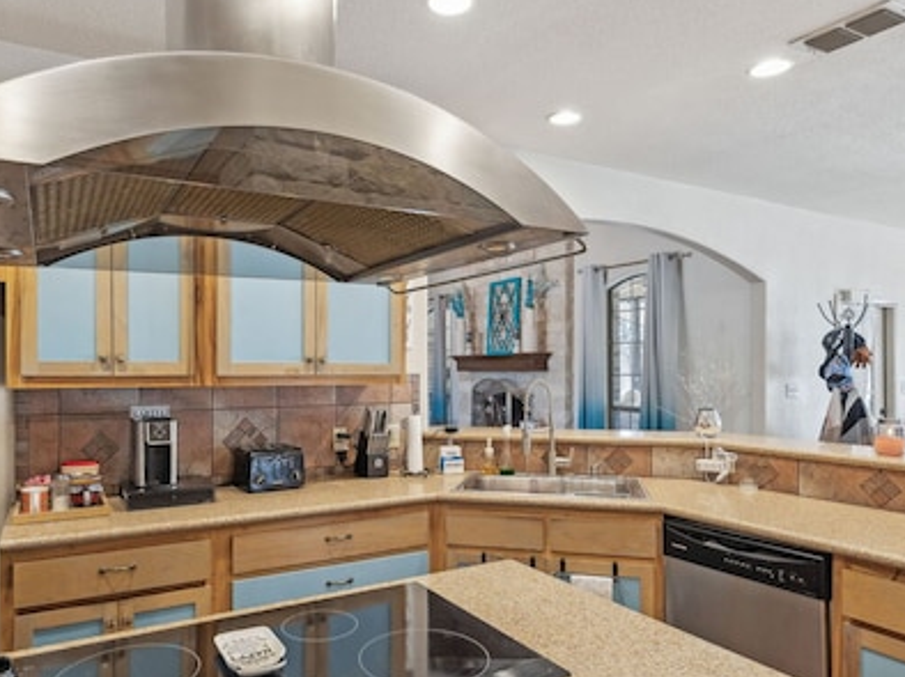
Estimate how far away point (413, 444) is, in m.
3.24
